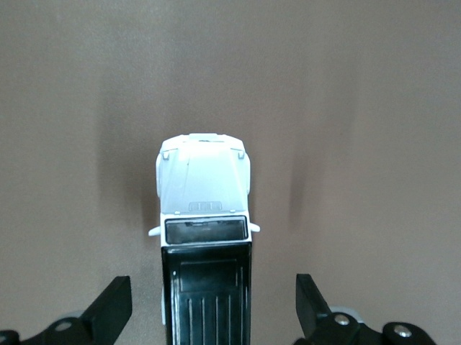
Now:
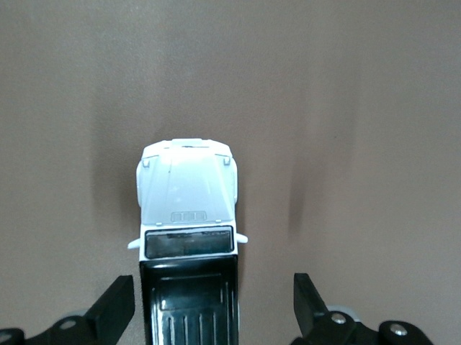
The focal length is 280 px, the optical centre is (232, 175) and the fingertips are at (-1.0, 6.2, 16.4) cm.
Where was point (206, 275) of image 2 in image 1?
[222, 260]
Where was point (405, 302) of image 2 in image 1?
[403, 292]
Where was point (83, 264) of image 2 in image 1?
[91, 259]
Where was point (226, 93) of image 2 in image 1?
[239, 91]
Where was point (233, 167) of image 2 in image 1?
[247, 160]
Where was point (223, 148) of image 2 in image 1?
[237, 143]
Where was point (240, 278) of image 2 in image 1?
[251, 265]
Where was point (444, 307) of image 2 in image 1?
[440, 298]
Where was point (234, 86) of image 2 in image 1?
[247, 84]
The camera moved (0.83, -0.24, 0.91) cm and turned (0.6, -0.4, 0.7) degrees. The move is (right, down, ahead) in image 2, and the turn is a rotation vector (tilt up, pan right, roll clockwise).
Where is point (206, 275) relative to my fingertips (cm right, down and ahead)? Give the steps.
Match in image 1: (222, 260)
Lens distortion: small
With the camera's turn undone = (222, 260) rotated by (-0.6, 0.4, -0.7) degrees = (225, 263)
Parallax in x = 225 − 206 = 19 px
Pixels from centre = 225 − 232 = -7 px
Depth = (focal length × move right − pixels from centre × move ahead) / parallax = (280 × 0.83 − (-7) × 0.91) / 19 = (232.4 − (-6.37)) / 19 = 238.77 / 19 = 12.6 cm
Right of the camera = (x − centre x) × depth / focal length = (206 − 232) × 12.6 / 280 = -1.2 cm
Down from the camera = (y − centre y) × depth / focal length = (275 − 175) × 12.6 / 280 = 4.5 cm
Offset = (right, down, depth) − fingertips = (-1.2, 4.5, 12.6) − (-1.0, 6.2, 16.4) = (-0.2, -1.7, -3.8) cm
Would the fingertips close on that exact spot? no
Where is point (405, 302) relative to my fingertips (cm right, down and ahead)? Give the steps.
Match in image 1: (403, 292)
Lens distortion: small
With the camera's turn undone = (403, 292) rotated by (-0.6, 0.4, -0.7) degrees = (408, 294)
Parallax in y = 294 − 302 = -8 px, too small to triangulate
Depth by eye ≈ 20.2 cm
Right of the camera ≈ 12.6 cm
Down from the camera ≈ 9.3 cm
Offset = (right, down, depth) − fingertips = (12.6, 9.3, 20.2) − (-1.0, 6.2, 16.4) = (13.6, 3.1, 3.8) cm
Would the fingertips close on that exact spot? no
